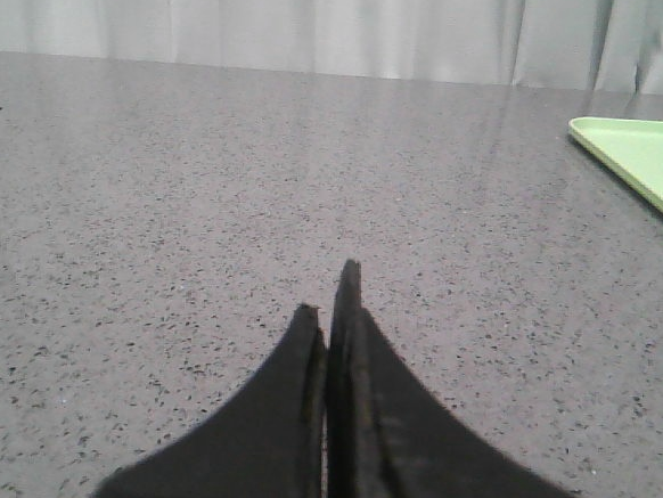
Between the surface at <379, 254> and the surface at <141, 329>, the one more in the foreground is the surface at <141, 329>.
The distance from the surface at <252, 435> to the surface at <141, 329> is 184 mm.
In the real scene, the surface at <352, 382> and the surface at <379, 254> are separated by 219 mm, point to point.
